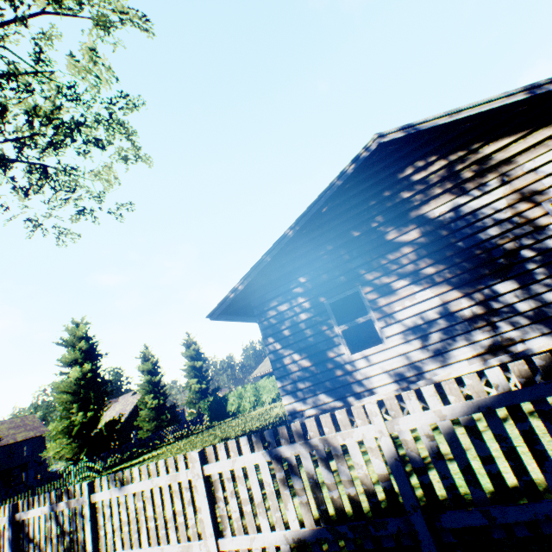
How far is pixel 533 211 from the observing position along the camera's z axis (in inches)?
225

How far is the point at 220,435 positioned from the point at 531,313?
1722 centimetres

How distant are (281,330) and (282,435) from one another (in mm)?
4507

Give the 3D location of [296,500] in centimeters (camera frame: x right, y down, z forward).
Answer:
(34, 381, 468)

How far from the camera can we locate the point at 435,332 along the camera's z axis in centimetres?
611

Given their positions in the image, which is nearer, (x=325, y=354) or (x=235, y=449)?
(x=235, y=449)

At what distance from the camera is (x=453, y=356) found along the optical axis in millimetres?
5887

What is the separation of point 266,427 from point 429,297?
11.1 metres

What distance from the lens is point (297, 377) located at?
733 centimetres

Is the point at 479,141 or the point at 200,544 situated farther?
the point at 479,141

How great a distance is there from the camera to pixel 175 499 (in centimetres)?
380

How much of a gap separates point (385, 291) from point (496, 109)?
15.4 feet

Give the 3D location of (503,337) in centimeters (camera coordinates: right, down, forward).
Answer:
(459, 124, 557)

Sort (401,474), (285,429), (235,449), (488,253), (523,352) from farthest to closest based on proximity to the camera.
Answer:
(488,253) > (523,352) > (235,449) > (285,429) > (401,474)

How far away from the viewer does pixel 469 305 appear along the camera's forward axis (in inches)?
233

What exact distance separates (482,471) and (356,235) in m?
5.21

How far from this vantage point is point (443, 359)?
5953 mm

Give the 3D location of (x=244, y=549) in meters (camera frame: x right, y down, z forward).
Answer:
(-0.37, 3.22, 3.25)

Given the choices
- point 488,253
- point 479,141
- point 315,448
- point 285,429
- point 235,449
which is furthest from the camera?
point 479,141

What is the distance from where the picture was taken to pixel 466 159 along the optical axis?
645cm

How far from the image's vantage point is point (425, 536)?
2.45 m

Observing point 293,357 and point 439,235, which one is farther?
point 293,357

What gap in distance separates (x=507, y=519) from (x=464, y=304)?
4502 mm
